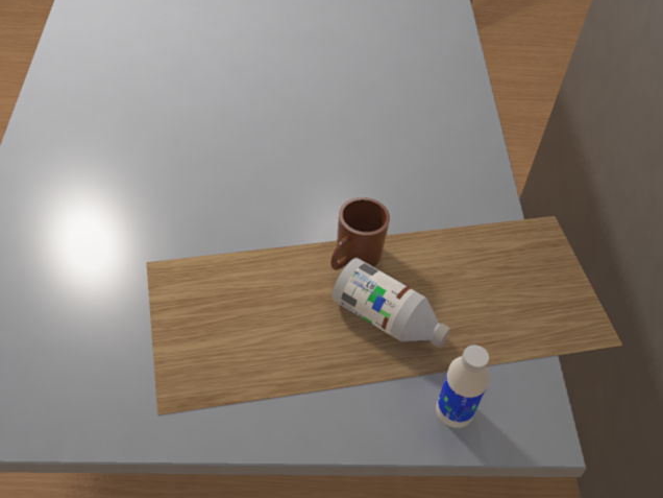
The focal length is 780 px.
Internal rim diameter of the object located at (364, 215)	0.063 meters
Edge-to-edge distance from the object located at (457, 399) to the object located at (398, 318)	0.053 meters
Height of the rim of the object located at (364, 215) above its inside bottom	0.078 meters
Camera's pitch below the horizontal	49 degrees
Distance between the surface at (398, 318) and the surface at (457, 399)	0.138 meters
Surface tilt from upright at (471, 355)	89 degrees
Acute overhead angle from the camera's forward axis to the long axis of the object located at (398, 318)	60 degrees
